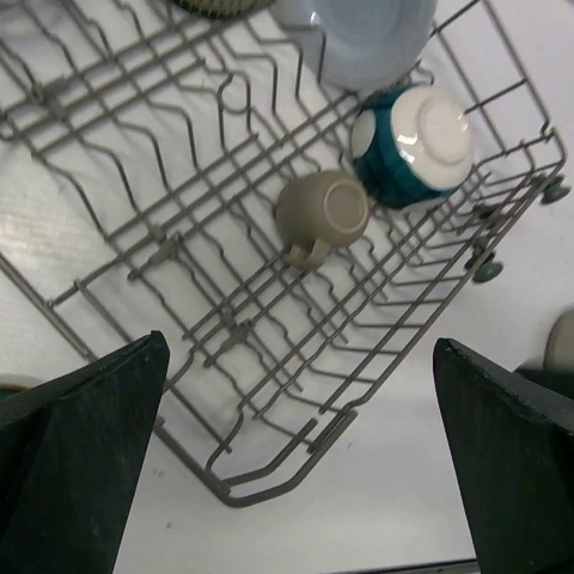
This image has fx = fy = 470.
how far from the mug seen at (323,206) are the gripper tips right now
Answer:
0.211 m
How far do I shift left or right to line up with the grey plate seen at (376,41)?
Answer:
Right 0.049 m
